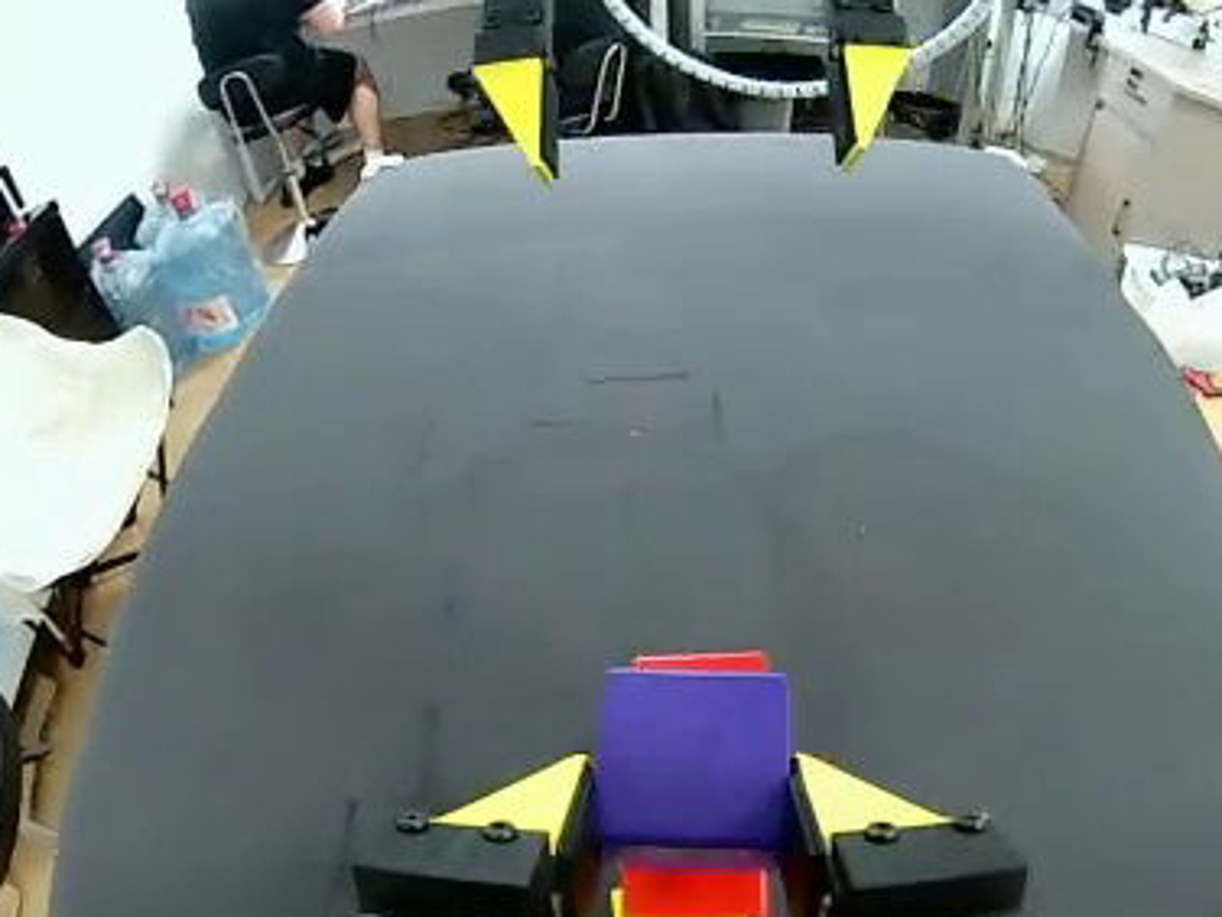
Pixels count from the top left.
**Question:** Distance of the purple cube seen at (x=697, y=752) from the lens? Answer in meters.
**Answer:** Maybe 0.101 m.

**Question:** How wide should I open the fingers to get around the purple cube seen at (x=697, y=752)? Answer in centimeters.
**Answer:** I'd say 3.0 cm.

